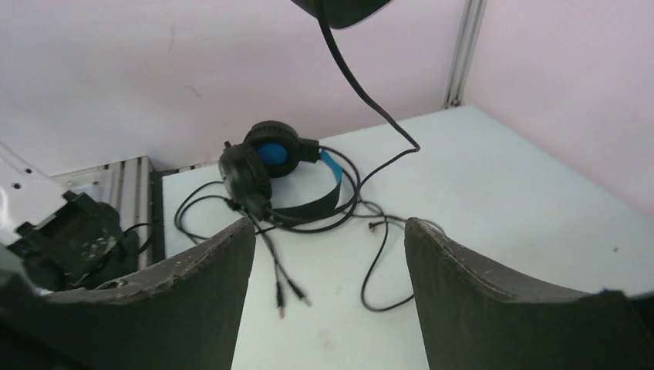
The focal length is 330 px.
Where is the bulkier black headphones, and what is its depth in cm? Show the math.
Location: (253, 158)
Edge pixels: (225, 146), (335, 206)
Span in pixels = sqrt((335 - 225)^2 + (206 - 146)^2) = 125 px
Physical span: about 19.2 cm
Distance from the camera = focal length * physical span / span in pixels = 330 * 19.2 / 125 = 50.7 cm
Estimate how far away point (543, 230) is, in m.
0.498
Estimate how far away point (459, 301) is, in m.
0.086
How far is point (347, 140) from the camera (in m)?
0.689
